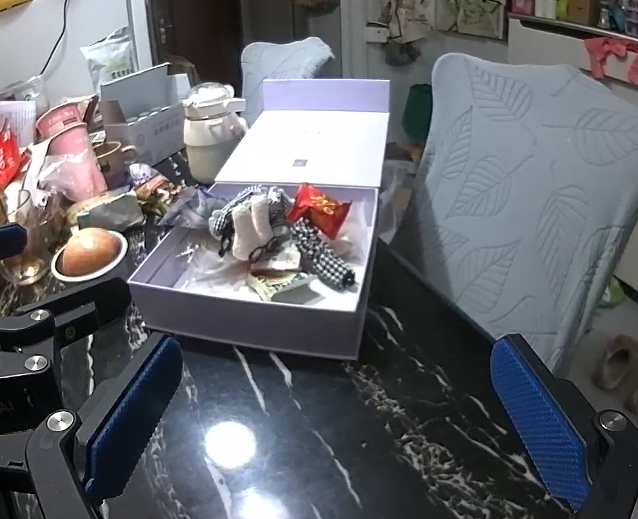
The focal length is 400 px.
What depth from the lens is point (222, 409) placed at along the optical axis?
0.306 meters

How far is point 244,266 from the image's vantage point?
0.446m

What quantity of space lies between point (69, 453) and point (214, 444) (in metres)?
0.237

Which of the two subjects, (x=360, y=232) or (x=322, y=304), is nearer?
(x=322, y=304)

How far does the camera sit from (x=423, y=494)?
236 mm

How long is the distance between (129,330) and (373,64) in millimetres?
2057

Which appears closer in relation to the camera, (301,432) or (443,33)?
(301,432)

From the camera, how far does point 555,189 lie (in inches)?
19.34

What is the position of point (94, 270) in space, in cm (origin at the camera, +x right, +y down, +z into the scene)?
(-23.8, 1.6, 37.5)

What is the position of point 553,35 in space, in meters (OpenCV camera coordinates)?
(0.945, -0.880, 1.204)

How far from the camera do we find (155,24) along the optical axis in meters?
3.101

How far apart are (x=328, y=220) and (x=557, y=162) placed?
35.2cm

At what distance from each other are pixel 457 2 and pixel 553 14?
3.251 feet

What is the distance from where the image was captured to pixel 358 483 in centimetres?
24.8

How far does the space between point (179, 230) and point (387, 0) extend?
6.644 ft

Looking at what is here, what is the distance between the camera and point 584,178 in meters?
0.452

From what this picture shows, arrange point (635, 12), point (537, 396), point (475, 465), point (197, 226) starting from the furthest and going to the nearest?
point (635, 12) > point (197, 226) > point (475, 465) > point (537, 396)

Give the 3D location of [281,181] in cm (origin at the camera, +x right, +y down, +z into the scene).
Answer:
(-4.9, -10.0, 50.4)

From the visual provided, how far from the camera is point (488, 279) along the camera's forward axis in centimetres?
58.2

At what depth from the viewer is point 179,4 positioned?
10.109 ft

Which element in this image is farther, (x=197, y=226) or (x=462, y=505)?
(x=197, y=226)

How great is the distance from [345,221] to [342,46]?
1.851m

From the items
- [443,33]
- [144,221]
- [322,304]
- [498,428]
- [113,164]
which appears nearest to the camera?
[498,428]
